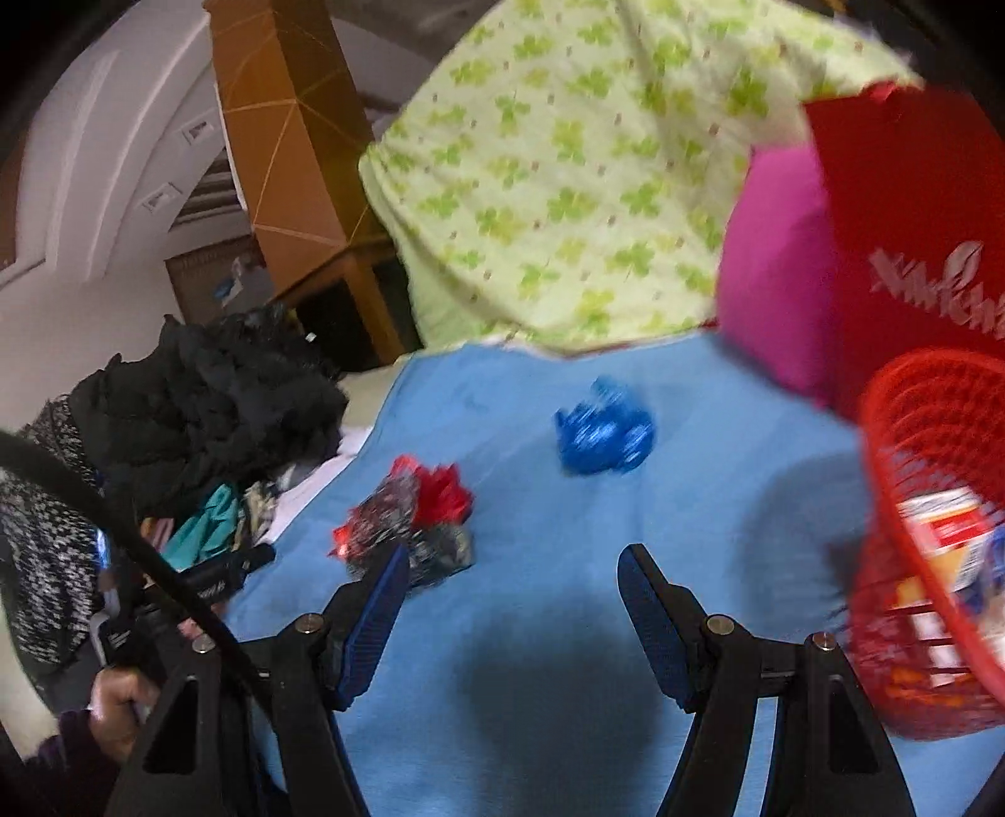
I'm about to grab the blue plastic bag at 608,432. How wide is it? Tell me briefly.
9.5 centimeters, roughly.
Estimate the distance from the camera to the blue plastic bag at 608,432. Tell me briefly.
Looks like 35.6 centimeters.
